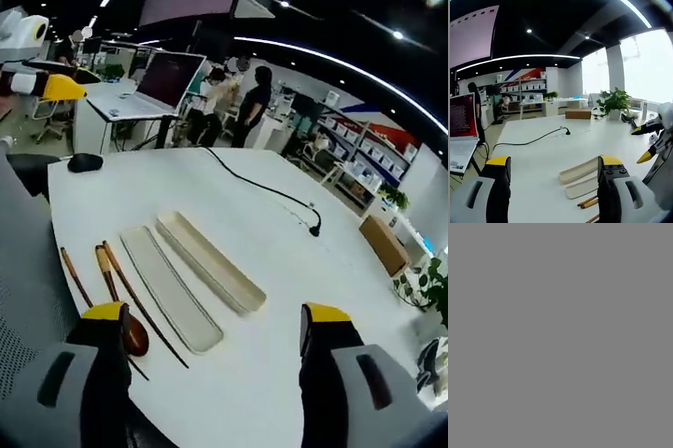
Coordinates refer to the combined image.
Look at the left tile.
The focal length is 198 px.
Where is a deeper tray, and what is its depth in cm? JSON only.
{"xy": [210, 262], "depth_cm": 34.4}
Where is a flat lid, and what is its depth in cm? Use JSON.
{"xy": [167, 291], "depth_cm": 27.9}
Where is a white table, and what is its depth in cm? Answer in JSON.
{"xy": [293, 280], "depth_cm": 37.9}
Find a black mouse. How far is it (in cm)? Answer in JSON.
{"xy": [86, 162], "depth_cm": 42.4}
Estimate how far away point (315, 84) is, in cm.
467.5
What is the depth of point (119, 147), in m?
2.095
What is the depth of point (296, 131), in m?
3.861
